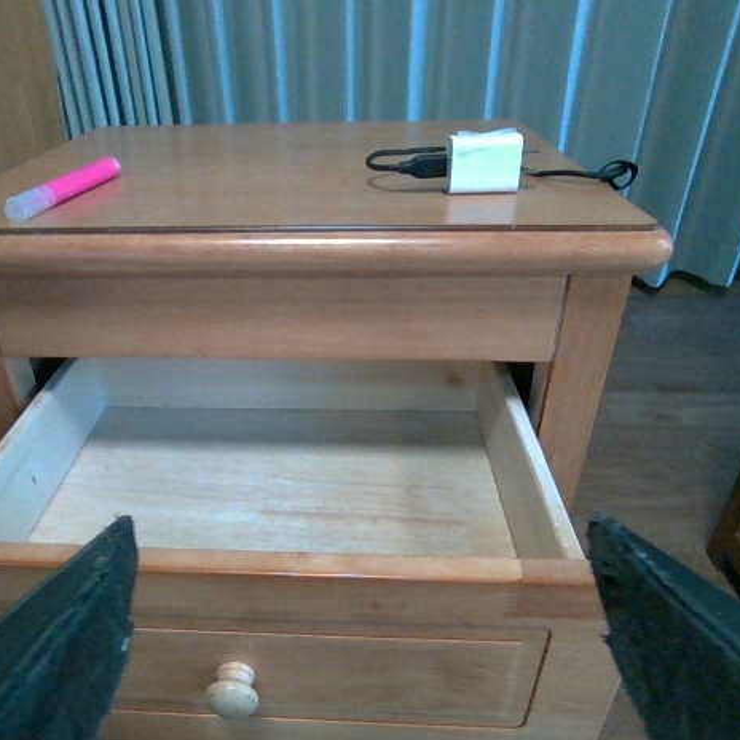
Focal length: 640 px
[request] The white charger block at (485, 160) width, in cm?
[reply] 4.8 cm
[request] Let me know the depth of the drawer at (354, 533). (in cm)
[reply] 43.2 cm
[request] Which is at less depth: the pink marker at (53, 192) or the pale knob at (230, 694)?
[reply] the pale knob
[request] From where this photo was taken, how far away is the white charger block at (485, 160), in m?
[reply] 0.424 m
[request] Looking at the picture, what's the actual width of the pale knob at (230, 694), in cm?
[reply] 2.2 cm
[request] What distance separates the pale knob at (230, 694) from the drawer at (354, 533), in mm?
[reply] 164 mm
